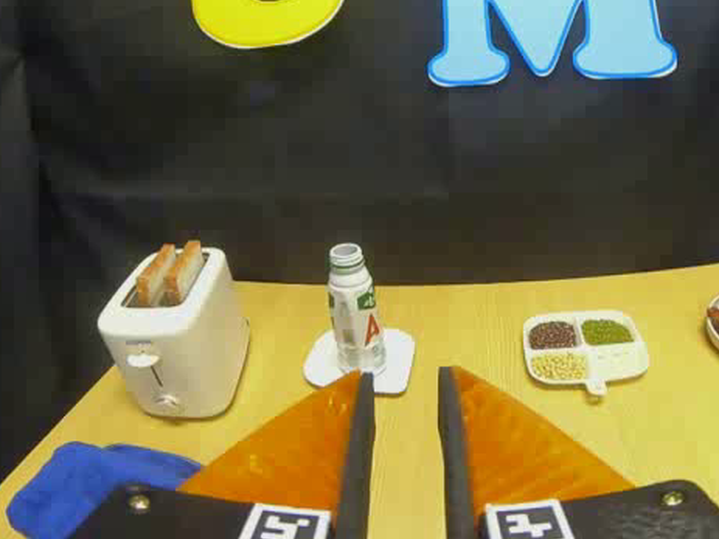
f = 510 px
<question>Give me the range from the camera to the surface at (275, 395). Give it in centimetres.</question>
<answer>62.1cm from the camera.</answer>
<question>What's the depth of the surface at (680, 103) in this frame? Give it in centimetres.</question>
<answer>It's roughly 61.8cm from the lens.</answer>
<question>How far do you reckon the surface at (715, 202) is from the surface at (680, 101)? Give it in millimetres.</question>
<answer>I'd say 214mm.</answer>
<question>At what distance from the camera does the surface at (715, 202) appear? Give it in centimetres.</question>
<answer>Roughly 69.4cm.</answer>
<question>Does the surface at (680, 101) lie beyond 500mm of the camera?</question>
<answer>yes</answer>
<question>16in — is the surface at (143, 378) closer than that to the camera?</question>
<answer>no</answer>
